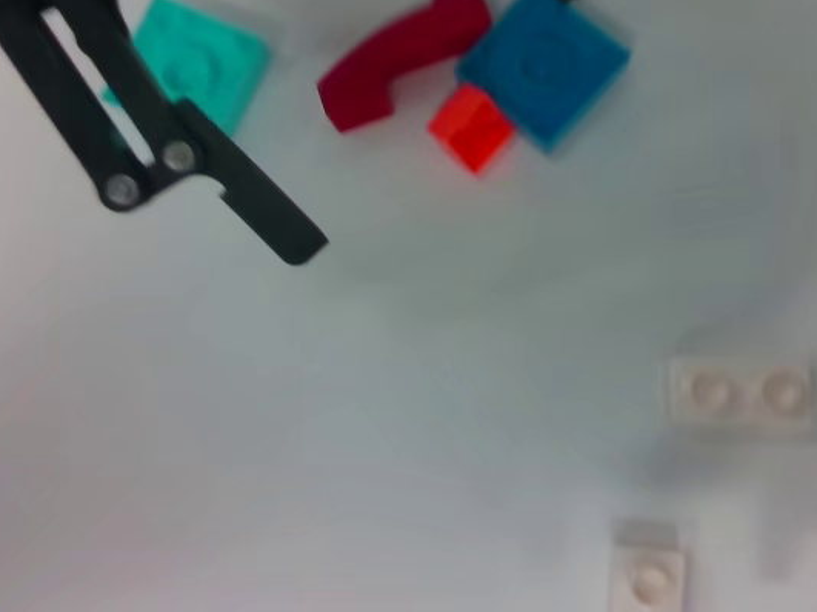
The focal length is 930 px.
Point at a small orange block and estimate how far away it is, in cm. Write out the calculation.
Position in the image: (470, 126)
Endpoints: (445, 103), (499, 151)
Span in the image = √((499 − 445)² + (151 − 103)²) = 72 px
True span ≈ 1.8 cm
Depth = focal length × true span ÷ span in the image = 930 × 1.8 ÷ 72 = 23.2 cm
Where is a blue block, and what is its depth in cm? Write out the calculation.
Position in the image: (548, 62)
Endpoints: (503, 110), (584, 17)
Span in the image = √((584 − 503)² + (110 − 17)²) = 123 px
True span ≈ 3.1 cm
Depth = focal length × true span ÷ span in the image = 930 × 3.1 ÷ 123 = 23.4 cm
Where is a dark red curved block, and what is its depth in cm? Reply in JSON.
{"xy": [442, 31], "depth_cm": 23.3}
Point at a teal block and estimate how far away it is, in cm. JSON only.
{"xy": [205, 62], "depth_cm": 24.1}
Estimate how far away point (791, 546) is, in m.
0.221
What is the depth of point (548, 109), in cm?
23.2
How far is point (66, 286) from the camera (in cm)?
24.6
